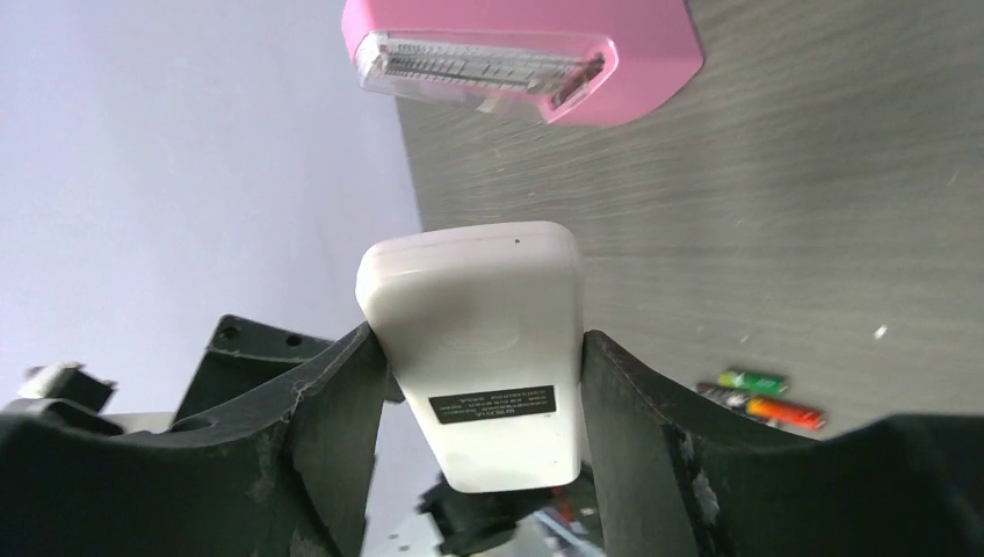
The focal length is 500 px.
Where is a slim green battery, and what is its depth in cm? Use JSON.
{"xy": [767, 383], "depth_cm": 31.9}
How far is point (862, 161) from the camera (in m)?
0.249
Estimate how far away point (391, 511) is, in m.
0.826
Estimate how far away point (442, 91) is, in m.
0.292
